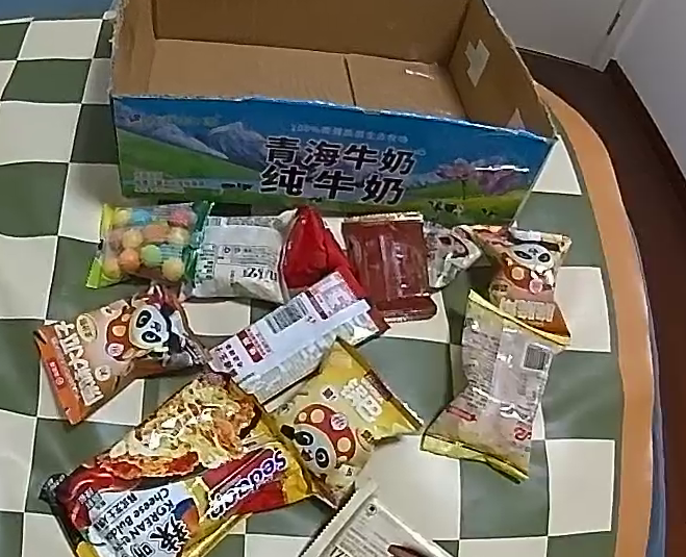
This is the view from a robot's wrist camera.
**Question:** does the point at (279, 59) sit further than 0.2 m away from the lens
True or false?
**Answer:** true

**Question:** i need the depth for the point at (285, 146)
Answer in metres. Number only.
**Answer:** 0.444

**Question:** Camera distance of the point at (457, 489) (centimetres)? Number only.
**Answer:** 43.4

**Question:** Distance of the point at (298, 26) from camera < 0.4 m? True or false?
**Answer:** false

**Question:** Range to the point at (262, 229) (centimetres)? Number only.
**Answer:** 48.0

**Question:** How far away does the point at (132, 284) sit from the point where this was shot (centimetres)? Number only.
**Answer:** 46.3

